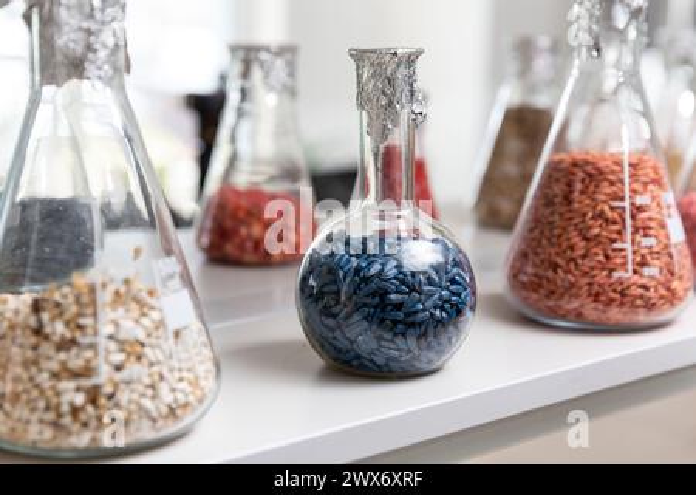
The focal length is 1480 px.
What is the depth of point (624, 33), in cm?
58.8
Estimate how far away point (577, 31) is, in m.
0.59
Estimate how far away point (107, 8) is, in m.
0.48
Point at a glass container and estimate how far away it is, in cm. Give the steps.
Location: (387, 248)
Edge pixels: (384, 375), (387, 50)
Size in pixels = sqrt((387 - 384)^2 + (375 - 50)^2) = 325 px
True size ≈ 11.5 cm
Depth = focal length * true size / size in pixels = 1480 * 11.5 / 325 = 52.4 cm
